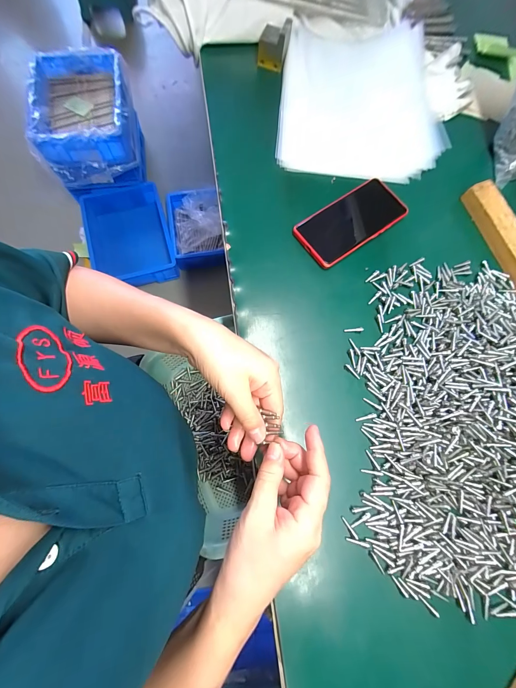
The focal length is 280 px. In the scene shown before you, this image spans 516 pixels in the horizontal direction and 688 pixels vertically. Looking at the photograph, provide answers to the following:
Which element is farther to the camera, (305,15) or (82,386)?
(305,15)

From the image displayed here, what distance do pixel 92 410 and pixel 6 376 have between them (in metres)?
0.050

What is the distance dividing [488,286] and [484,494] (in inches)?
10.54

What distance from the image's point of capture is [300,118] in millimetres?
500

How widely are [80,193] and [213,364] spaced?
3.918 feet

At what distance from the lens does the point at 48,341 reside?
0.630 ft

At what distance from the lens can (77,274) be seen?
0.971 feet

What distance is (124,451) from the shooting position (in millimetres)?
194

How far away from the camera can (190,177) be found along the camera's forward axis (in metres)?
1.494

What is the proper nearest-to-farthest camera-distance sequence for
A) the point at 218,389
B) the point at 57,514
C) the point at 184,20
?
1. the point at 57,514
2. the point at 218,389
3. the point at 184,20

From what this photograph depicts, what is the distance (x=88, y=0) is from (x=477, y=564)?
2.170 m

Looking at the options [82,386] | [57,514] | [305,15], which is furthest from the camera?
[305,15]

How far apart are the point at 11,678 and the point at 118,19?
200.8 cm

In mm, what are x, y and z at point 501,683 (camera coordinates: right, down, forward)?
(239, 334, 278)

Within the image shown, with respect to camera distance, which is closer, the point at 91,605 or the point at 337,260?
the point at 91,605

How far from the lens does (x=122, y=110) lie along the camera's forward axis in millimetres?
919

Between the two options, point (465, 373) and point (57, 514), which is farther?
point (465, 373)

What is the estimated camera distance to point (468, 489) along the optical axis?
32.2 centimetres

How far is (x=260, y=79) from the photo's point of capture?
478 mm

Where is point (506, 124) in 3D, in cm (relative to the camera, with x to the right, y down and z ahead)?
(37.6, -33.2, 42.7)

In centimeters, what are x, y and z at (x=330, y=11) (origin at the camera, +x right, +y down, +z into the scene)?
(12.1, -55.5, 47.1)

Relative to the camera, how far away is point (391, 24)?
476mm

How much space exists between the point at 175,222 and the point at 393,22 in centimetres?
83.5
